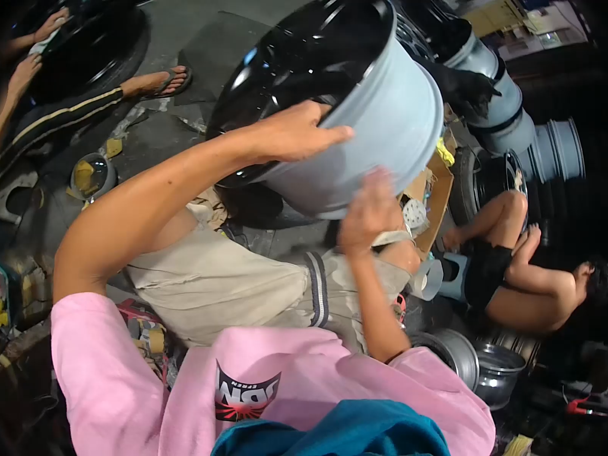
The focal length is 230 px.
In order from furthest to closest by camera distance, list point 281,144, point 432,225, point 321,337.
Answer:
point 432,225, point 321,337, point 281,144

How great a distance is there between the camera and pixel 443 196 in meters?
0.941

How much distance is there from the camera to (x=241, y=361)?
0.259m

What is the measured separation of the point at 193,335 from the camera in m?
0.311

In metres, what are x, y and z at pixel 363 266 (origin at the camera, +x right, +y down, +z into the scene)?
(0.109, 0.070, 0.413)

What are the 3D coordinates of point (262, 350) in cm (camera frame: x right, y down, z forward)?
(-6.0, 17.3, 29.6)

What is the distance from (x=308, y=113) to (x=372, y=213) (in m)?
0.217

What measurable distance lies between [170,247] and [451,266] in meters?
1.353

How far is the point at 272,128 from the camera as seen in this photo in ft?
0.680

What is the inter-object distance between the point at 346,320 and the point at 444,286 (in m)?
0.789

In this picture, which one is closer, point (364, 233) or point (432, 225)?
point (364, 233)

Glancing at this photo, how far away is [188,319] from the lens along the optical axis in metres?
0.289

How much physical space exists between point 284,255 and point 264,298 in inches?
15.83

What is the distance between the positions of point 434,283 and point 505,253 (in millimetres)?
342

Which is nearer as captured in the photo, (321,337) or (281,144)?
(281,144)

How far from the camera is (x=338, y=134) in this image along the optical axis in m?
0.252

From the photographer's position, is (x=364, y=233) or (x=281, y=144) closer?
(x=281, y=144)

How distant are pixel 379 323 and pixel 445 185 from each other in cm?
86.6

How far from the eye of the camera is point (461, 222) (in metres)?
1.036

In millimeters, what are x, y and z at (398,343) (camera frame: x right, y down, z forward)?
(174, 209, 366)

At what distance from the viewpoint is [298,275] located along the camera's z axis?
1.475 feet

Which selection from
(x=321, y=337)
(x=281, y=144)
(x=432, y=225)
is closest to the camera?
(x=281, y=144)

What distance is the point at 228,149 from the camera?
0.631 feet
